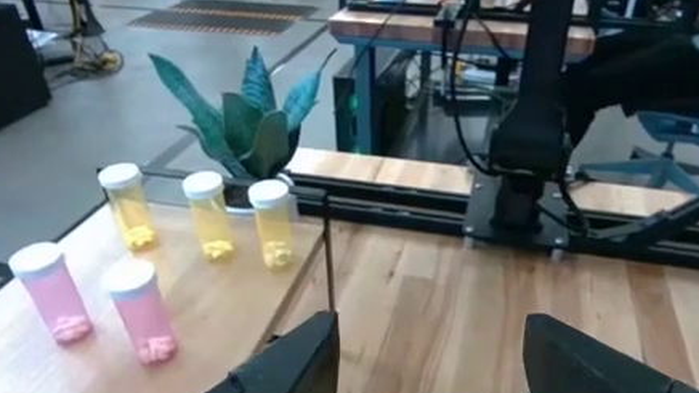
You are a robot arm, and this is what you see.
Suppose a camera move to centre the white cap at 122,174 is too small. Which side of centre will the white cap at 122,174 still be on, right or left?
Left
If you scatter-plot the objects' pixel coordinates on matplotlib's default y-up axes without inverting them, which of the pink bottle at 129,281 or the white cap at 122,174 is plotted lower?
The white cap
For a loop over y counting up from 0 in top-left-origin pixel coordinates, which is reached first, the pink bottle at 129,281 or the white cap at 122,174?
The white cap
